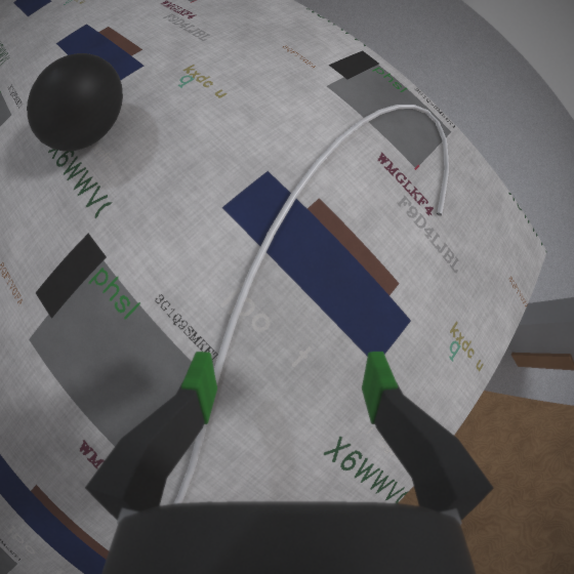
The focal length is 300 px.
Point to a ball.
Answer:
[74, 101]

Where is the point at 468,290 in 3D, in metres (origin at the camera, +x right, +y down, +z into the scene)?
(0.140, 0.003, 0.198)

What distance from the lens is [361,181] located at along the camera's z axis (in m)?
0.19

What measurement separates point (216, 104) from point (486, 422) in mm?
712

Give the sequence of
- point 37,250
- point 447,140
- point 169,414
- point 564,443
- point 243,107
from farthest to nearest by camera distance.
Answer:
point 564,443, point 447,140, point 243,107, point 37,250, point 169,414

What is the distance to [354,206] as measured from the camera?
188mm

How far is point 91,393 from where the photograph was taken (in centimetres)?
14.2

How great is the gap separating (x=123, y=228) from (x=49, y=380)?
10.9 cm

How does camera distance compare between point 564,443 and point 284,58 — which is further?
point 564,443

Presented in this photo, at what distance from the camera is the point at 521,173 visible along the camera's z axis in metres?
1.49

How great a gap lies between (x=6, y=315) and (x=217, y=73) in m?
0.23

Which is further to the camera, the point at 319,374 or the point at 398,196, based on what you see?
the point at 398,196

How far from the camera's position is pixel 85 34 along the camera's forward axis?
16.9 centimetres

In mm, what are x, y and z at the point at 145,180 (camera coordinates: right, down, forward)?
(-90, -67, 165)

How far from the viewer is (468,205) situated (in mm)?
210

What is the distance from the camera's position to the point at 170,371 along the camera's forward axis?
154mm

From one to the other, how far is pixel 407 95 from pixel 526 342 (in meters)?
1.48

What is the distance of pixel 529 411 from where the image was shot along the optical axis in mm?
410
